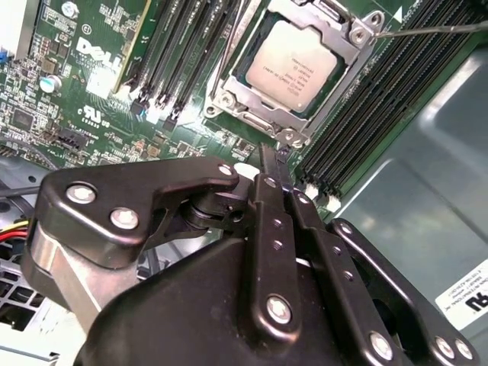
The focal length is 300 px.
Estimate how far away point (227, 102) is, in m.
0.186
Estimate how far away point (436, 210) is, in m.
0.158
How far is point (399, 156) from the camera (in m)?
0.199
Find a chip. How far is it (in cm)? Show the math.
Position in the image: (292, 66)
Opposite edges: (261, 45), (324, 83)
Span in pixels = √((324 - 261)² + (83 - 45)²) = 74 px
Real span ≈ 4.3 cm
Distance = focal length · real span / span in pixels = 300 · 4.3 / 74 = 17.4 cm
